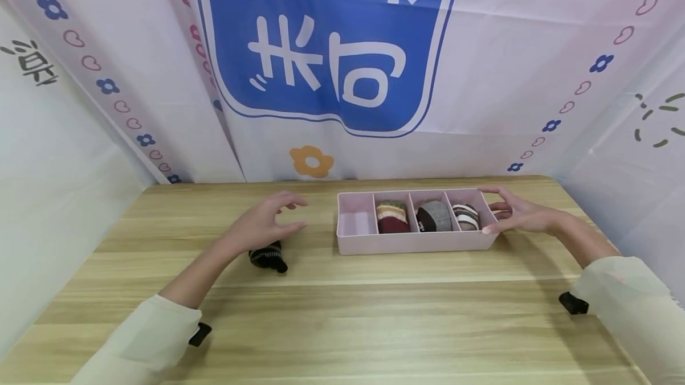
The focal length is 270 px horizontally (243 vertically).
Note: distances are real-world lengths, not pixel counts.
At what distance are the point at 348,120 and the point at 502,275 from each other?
1.386ft

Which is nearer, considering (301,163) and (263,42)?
(263,42)

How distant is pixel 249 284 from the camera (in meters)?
0.479

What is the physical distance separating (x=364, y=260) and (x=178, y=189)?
49.2 cm

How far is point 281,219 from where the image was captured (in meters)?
0.571

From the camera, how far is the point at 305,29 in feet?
1.398

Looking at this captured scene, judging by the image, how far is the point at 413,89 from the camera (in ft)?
1.557

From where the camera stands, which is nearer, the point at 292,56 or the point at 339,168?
the point at 292,56

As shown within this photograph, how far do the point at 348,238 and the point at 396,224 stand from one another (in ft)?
0.338

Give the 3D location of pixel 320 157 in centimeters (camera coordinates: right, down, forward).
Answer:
(-5.0, -8.9, 63.0)

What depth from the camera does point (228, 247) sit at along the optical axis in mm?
369

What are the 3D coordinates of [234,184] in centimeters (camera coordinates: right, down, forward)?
(-26.2, -2.2, 68.4)

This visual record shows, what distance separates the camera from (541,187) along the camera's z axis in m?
0.605

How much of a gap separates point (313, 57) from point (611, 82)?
20.92 inches

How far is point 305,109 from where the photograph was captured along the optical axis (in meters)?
0.534

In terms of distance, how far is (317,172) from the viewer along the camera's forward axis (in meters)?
0.660

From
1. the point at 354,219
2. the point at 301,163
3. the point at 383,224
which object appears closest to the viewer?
the point at 383,224

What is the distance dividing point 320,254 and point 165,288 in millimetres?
246

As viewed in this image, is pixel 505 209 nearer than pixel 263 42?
No

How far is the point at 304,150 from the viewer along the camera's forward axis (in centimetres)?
62.1

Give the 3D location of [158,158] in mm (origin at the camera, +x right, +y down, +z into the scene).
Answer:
(-444, -92, 685)

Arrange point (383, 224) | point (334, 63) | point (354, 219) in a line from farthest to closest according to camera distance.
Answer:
1. point (354, 219)
2. point (383, 224)
3. point (334, 63)

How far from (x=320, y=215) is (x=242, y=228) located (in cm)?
22.3
